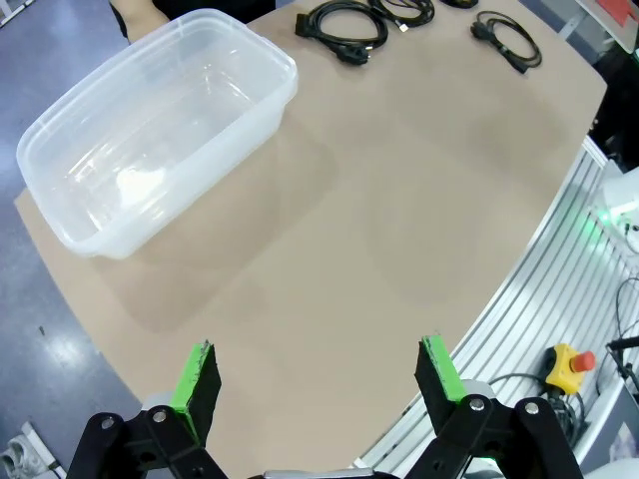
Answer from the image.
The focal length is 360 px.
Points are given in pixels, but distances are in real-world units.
distance from the point at x=422, y=232 to the point at x=113, y=139 is roughly 45.5 cm
The point at x=202, y=25 sits 41.9 cm from the camera.
The straight-line distance between the point at x=181, y=117 and the point at x=280, y=389 is 38.9 cm.
